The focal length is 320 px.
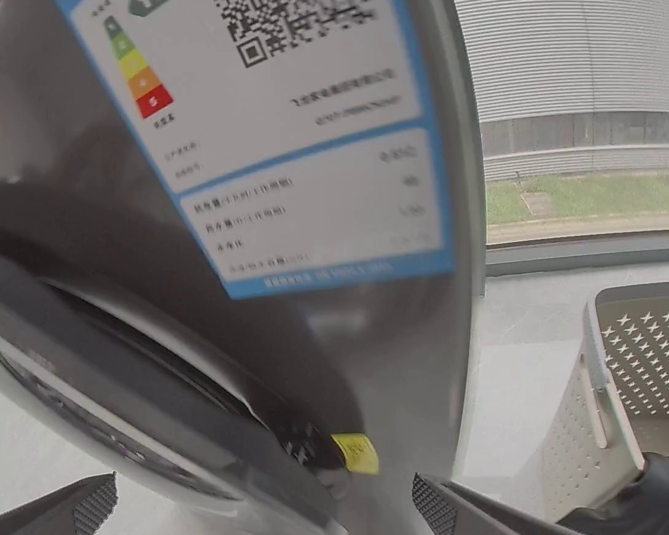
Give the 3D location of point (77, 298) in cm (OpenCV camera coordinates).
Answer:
(-10.0, 1.0, 9.9)

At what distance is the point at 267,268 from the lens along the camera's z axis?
3.43 inches

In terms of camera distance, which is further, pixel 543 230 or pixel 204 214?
pixel 543 230

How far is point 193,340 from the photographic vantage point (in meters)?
0.11

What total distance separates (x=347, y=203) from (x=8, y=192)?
0.389 feet

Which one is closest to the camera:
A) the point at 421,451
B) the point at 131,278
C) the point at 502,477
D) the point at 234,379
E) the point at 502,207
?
the point at 131,278

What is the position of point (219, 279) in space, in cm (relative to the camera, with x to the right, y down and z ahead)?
(-3.4, 0.3, 9.2)

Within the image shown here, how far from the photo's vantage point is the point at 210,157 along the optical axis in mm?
69

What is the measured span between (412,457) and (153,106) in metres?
0.18

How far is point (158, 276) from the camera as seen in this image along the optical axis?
0.10 meters

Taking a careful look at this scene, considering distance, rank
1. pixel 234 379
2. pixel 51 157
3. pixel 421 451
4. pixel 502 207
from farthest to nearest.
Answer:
pixel 502 207 > pixel 421 451 > pixel 234 379 > pixel 51 157

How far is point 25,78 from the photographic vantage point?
0.05 meters

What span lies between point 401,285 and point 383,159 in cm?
3.3

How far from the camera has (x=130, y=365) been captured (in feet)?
0.29

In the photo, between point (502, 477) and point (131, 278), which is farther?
point (502, 477)

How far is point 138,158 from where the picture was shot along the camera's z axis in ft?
0.23

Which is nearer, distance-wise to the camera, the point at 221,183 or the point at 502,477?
the point at 221,183

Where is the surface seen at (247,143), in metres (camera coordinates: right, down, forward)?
(-0.018, -0.027, 0.066)

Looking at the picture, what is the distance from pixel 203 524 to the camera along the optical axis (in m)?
0.51

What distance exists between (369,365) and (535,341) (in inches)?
30.67

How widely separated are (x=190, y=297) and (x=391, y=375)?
7.5 centimetres

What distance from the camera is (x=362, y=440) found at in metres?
0.15

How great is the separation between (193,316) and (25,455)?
57.88 inches
